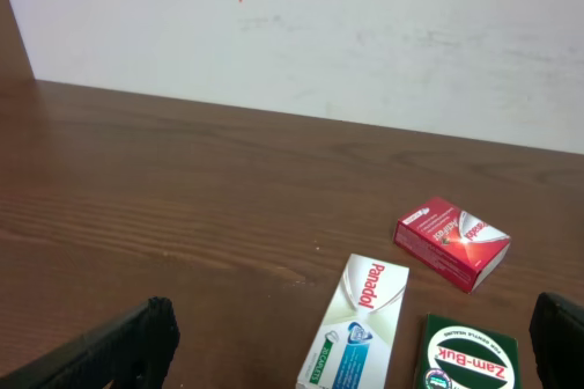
Should the operator aim the camera further right or left to frame the red Panadol box at (449, 239) in the middle?
a: left b: right
b
To put the red Panadol box at (449, 239) dead centre, is aiming the camera a bit more to the right the correct fix?
a: no b: yes
b
